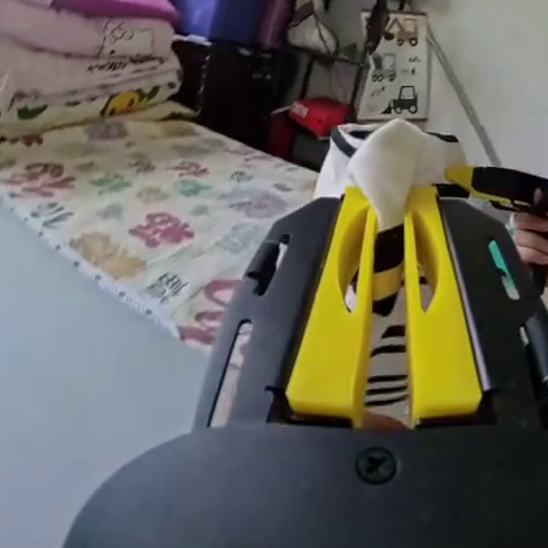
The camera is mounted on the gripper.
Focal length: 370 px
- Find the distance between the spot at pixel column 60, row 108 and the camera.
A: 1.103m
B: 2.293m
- A
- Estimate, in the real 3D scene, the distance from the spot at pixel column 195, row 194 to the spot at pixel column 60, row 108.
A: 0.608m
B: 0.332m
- A
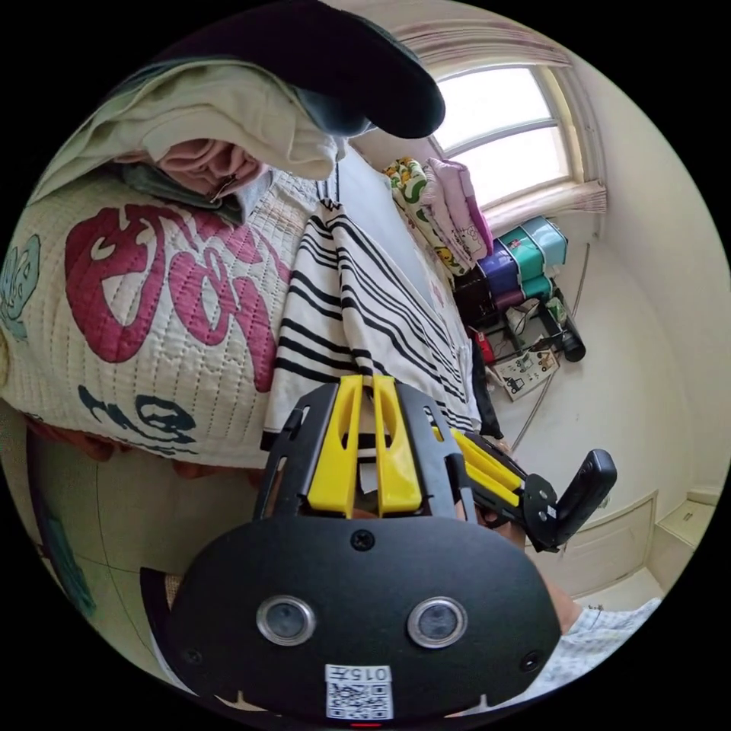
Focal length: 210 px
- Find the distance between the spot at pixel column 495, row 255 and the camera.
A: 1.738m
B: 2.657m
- A
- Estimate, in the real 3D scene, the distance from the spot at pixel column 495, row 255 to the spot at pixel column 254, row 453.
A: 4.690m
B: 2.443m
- B
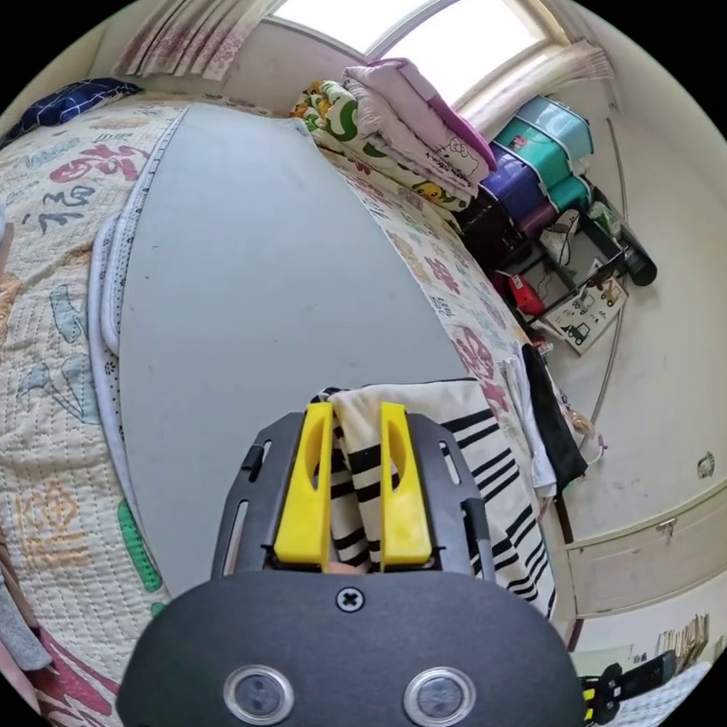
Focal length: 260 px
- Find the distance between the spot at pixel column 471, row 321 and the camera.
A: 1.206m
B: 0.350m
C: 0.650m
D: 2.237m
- C
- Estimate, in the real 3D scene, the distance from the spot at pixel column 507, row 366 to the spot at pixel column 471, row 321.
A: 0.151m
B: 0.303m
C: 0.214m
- A
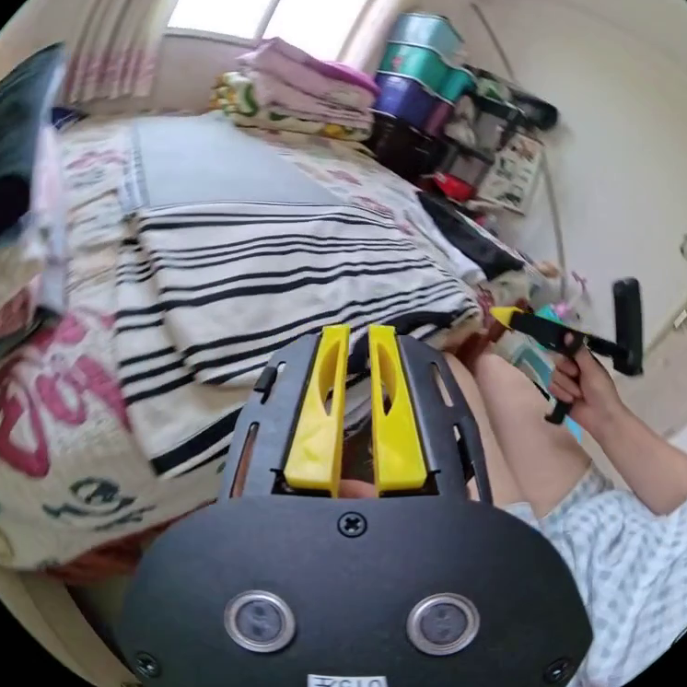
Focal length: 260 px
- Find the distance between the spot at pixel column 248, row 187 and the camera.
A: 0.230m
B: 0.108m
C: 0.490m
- C
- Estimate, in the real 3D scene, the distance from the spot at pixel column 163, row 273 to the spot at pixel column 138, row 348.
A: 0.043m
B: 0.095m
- B
